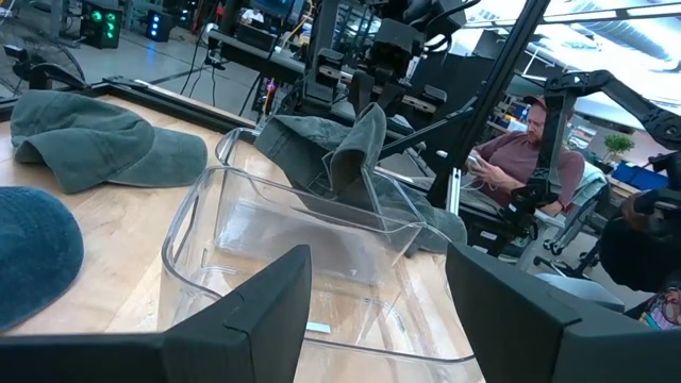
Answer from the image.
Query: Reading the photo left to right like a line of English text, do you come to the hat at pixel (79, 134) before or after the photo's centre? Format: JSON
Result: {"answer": "before"}
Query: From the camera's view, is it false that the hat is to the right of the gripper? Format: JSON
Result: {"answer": "yes"}
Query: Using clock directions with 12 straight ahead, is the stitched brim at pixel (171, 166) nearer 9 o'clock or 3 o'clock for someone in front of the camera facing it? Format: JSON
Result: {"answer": "3 o'clock"}
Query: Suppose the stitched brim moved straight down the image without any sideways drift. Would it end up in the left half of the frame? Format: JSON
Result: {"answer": "yes"}
